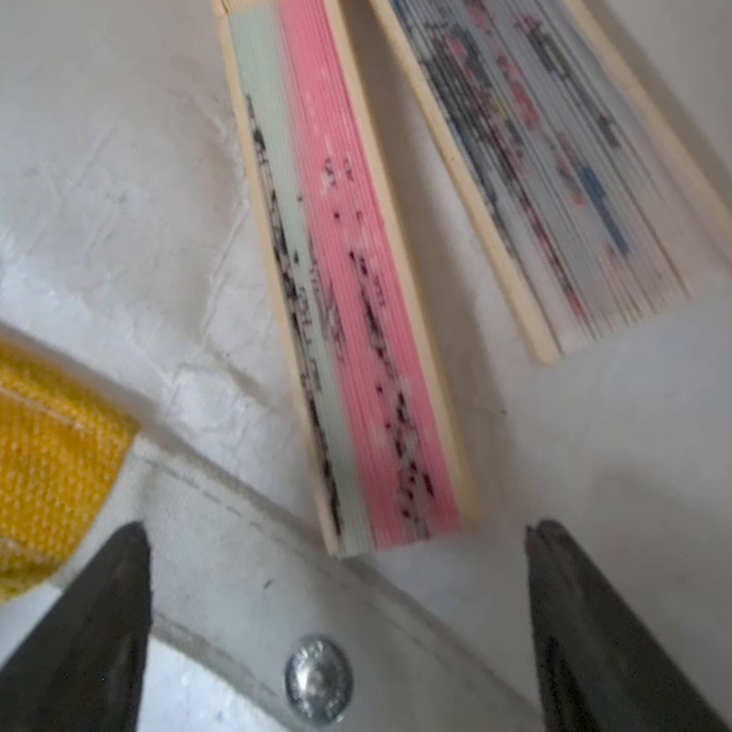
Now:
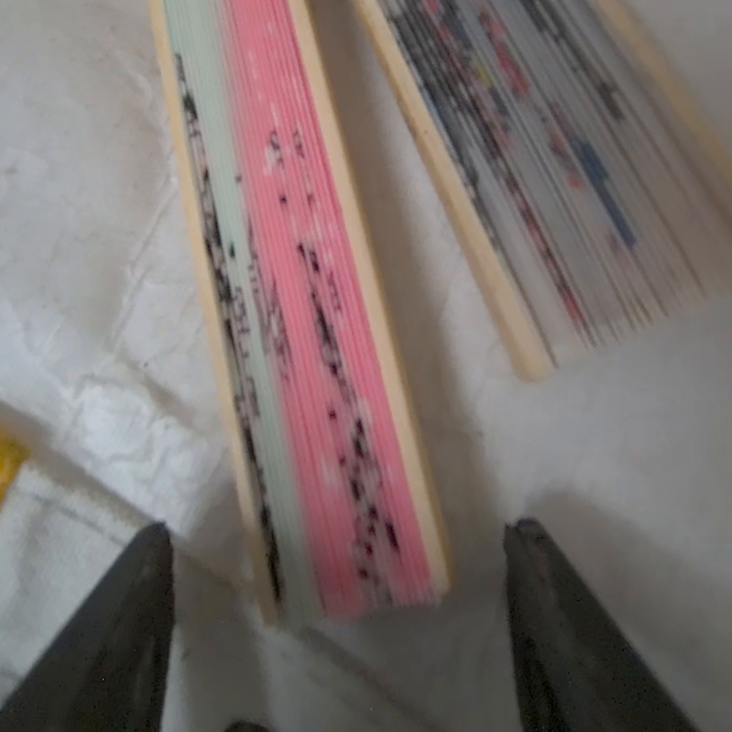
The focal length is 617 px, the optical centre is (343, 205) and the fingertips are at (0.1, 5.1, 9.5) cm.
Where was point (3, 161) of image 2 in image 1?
[116, 192]
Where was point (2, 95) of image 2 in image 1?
[114, 139]
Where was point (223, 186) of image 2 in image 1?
[287, 205]
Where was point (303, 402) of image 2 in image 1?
[356, 378]
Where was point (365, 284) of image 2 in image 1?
[404, 285]
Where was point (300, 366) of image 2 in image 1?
[352, 350]
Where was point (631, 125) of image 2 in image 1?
[625, 152]
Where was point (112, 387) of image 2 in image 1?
[202, 373]
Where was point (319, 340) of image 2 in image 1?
[367, 329]
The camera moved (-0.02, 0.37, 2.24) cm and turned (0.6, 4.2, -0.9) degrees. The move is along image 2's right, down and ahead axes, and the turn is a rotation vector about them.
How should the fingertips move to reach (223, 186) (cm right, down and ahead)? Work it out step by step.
Match in image 1: (287, 205)
Lens distortion: small, but non-square pixels can throw off triangulation
Depth ≈ 10.4 cm
Right of the camera = (x - centre x) · depth / focal length = (223 - 343) · 10.4 / 617 = -2.0 cm
Down from the camera = (y - centre y) · depth / focal length = (186 - 205) · 10.4 / 617 = -0.3 cm
Offset = (right, down, depth) - fingertips = (-2.0, -0.3, 10.4) - (0.1, 5.1, 9.5) = (-2.1, -5.4, 0.9) cm
Would the fingertips close on that exact spot? no
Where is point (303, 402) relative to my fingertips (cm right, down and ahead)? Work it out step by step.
Match in image 1: (356, 378)
Lens distortion: small, but non-square pixels can throw off triangulation
Depth ≈ 9.7 cm
Right of the camera ≈ -0.6 cm
Down from the camera ≈ 2.9 cm
Offset = (right, down, depth) - fingertips = (-0.6, 2.9, 9.7) - (0.1, 5.1, 9.5) = (-0.7, -2.2, 0.2) cm
Would the fingertips close on that exact spot? no
